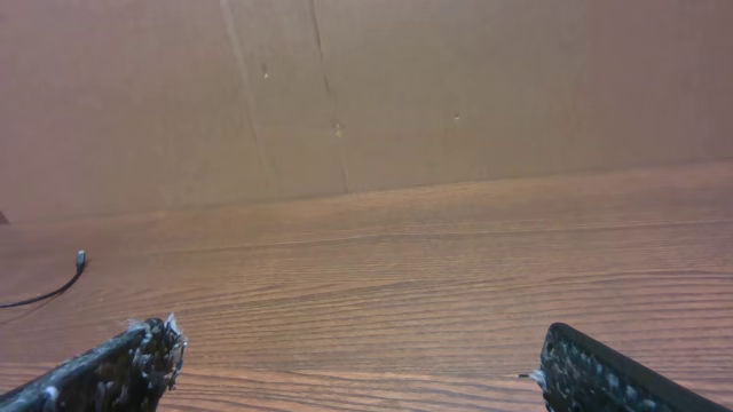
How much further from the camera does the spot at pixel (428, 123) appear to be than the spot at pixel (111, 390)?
0.519 meters
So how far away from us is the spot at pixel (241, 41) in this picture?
0.582 meters
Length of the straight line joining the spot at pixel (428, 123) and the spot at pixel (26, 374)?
0.581 meters
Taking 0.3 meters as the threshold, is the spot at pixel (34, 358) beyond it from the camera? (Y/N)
Y
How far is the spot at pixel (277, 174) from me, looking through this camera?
0.674 meters
